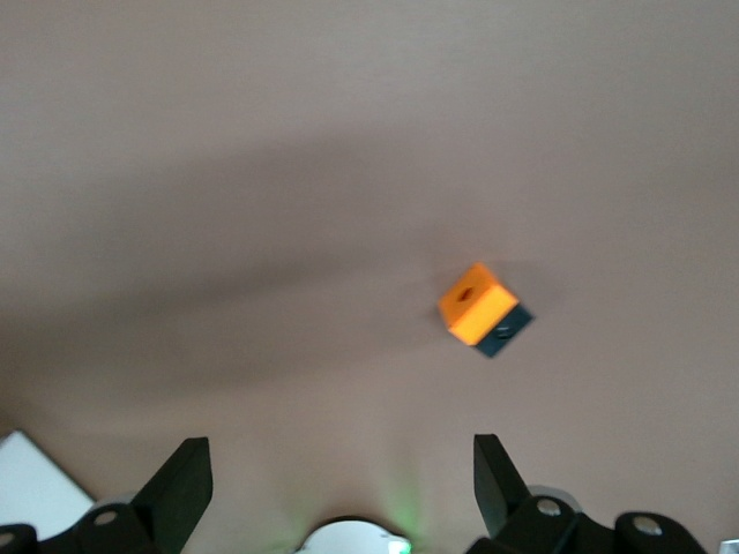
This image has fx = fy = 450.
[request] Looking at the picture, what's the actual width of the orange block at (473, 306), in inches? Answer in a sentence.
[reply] The orange block at (473, 306) is roughly 3.0 in across.
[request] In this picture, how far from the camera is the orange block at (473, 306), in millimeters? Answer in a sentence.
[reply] Looking through the camera, the orange block at (473, 306) is about 493 mm away.
